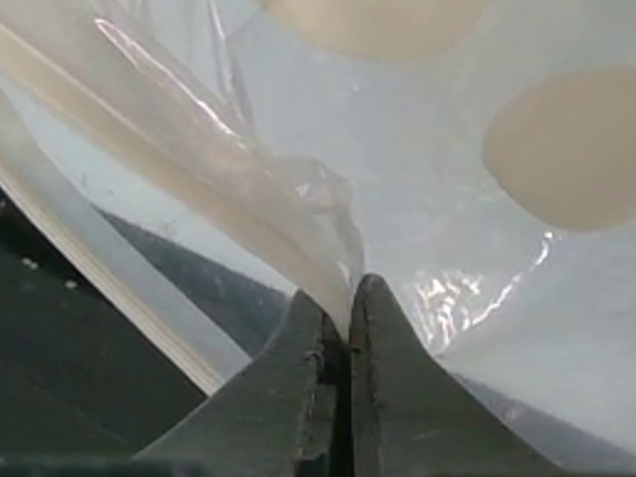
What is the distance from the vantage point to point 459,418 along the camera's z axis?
0.090 m

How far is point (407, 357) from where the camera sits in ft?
0.350

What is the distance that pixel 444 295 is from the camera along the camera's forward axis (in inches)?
13.31

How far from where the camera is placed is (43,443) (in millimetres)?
502

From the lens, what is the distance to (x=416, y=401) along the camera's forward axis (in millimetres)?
94

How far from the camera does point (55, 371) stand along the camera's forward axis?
18.99 inches

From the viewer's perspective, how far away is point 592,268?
1.031ft

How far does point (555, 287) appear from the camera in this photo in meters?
0.322
